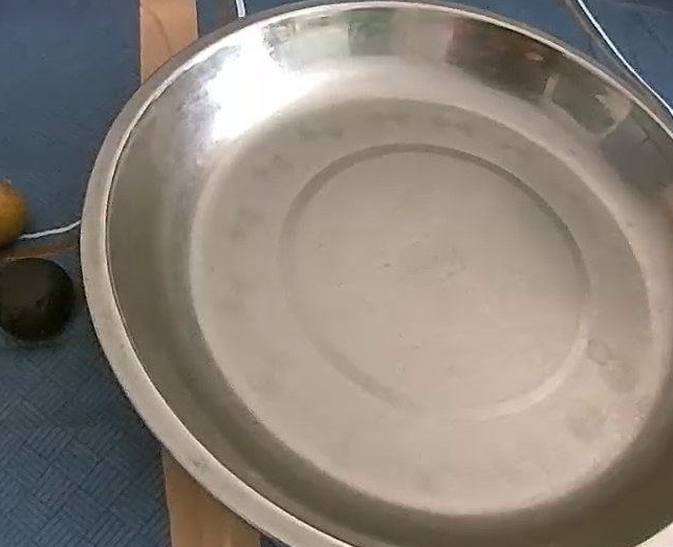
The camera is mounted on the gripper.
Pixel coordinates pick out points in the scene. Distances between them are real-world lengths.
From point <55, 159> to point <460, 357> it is 170 mm.
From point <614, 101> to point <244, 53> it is 154 mm.
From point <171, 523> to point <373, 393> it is 73 mm.
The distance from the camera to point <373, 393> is 196 mm.
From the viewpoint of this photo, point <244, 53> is 242 mm away.
